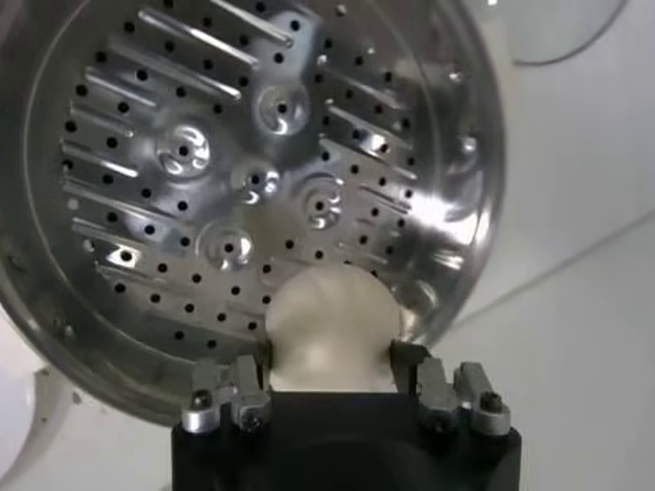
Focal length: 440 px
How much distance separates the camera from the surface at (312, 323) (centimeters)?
The surface at (312, 323) sits about 23.2 cm away.

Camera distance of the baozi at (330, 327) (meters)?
It's roughly 0.231 m from the lens.

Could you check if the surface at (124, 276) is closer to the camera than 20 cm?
No

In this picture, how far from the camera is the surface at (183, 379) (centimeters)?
Around 29.4 cm.

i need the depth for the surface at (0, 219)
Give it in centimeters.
The depth is 22.6 cm.

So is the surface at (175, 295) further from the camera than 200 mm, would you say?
Yes

